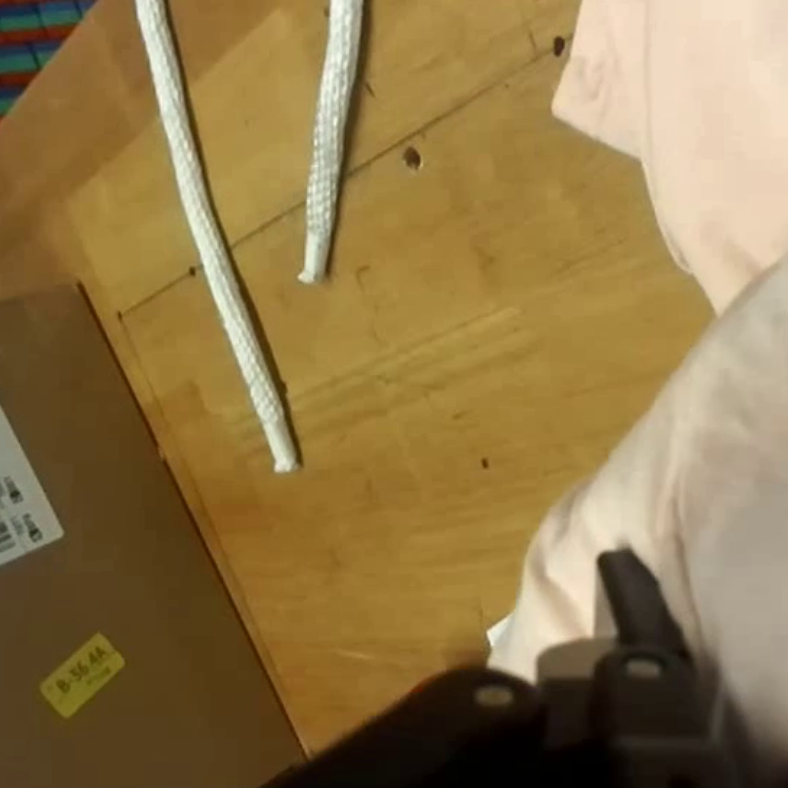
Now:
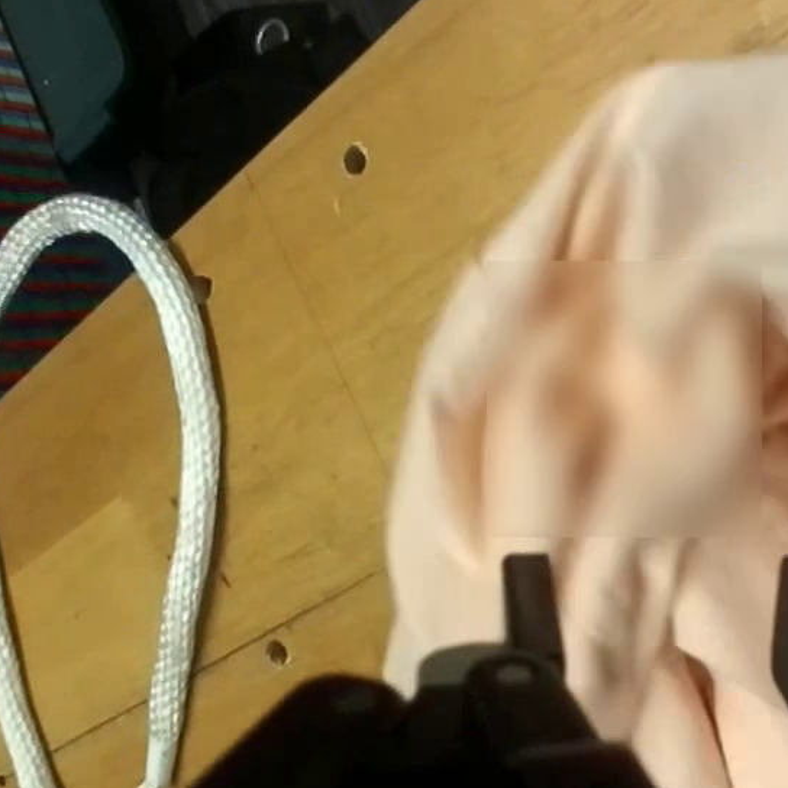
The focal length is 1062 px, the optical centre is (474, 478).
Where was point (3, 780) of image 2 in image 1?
[193, 270]
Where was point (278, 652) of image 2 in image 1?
[413, 158]
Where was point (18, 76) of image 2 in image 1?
out of view
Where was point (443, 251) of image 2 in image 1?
out of view
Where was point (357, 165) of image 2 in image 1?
out of view
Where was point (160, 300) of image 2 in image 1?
out of view
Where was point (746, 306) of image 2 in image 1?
out of view
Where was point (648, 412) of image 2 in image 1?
out of view
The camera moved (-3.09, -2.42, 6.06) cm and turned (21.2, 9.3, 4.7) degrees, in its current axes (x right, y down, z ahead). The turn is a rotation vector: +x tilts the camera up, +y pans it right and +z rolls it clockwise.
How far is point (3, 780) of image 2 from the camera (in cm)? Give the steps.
Same point in image 1: (193, 270)
Lens distortion: small
Without the rotation = (193, 270) rotated by (-21.2, -9.3, -4.7) degrees = (-4, 700)
Disparity in y = 700 - 780 = -80 px
Pixels from centre = 700 - 478 = 222 px
Depth = (focal length * move down - pixels from centre * move ahead) / disparity = (1062 * (-2.42) - 222 * 6.06) / (-80) = (-2570.04 - 1345.32) / (-80) = -3915.36 / (-80) = 48.9 cm
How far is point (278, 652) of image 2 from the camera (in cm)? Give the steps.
Same point in image 1: (413, 158)
Lens distortion: small
Without the rotation = (413, 158) rotated by (-21.2, -9.3, -4.7) degrees = (231, 571)
Disparity in y = 571 - 652 = -81 px
Pixels from centre = 571 - 478 = 93 px
Depth = (focal length * move down - pixels from centre * move ahead) / disparity = (1062 * (-2.42) - 93 * 6.06) / (-81) = (-2570.04 - 563.58) / (-81) = -3133.62 / (-81) = 38.7 cm
